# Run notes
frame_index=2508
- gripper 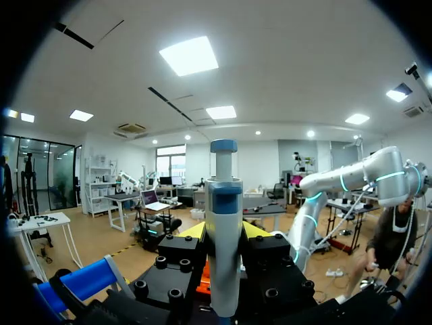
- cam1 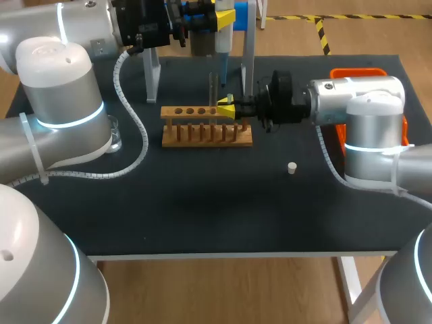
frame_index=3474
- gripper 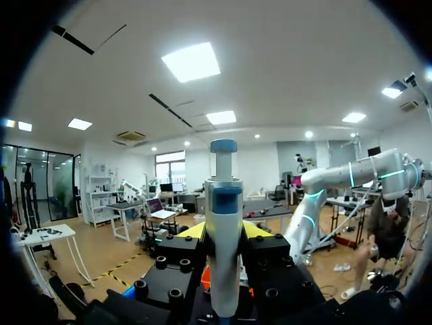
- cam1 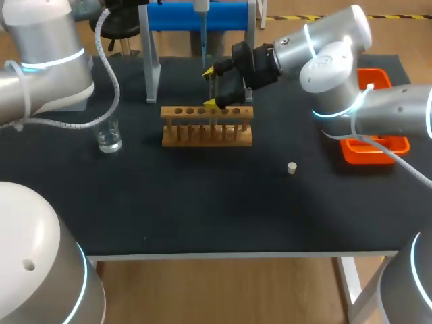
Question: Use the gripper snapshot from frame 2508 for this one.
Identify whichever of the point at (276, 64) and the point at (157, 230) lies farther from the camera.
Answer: The point at (157, 230).

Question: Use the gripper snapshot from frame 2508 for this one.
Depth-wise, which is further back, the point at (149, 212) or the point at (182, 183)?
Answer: The point at (182, 183).

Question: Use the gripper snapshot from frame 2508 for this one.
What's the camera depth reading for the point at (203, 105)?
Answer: About 9.0 feet.

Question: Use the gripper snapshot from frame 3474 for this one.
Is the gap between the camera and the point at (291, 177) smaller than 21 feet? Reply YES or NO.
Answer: YES.

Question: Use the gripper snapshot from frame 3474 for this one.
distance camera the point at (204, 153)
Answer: About 18.6 feet.

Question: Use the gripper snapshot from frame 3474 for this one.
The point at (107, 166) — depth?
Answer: About 11.7 feet.

